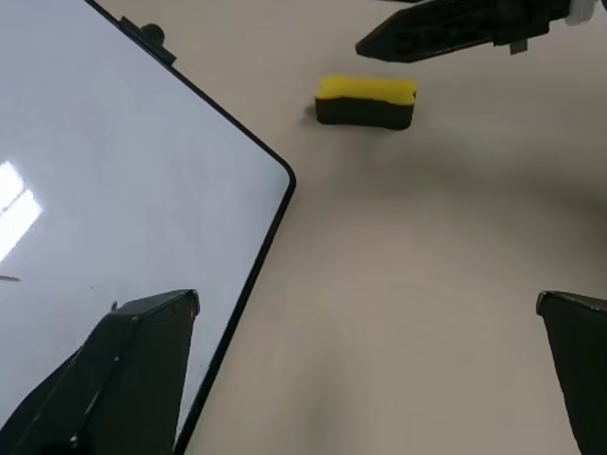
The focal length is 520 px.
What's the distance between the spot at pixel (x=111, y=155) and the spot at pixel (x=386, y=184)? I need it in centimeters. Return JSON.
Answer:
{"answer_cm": 15.9}
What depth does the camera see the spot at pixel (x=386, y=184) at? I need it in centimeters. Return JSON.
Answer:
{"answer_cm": 31.4}
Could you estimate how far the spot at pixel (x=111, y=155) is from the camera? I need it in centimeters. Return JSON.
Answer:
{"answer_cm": 22.2}
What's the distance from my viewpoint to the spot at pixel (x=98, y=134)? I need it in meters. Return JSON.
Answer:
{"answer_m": 0.222}
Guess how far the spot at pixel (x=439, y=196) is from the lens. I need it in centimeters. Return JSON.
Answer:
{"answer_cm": 30.5}
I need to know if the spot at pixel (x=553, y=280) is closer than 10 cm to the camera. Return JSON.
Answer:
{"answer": false}
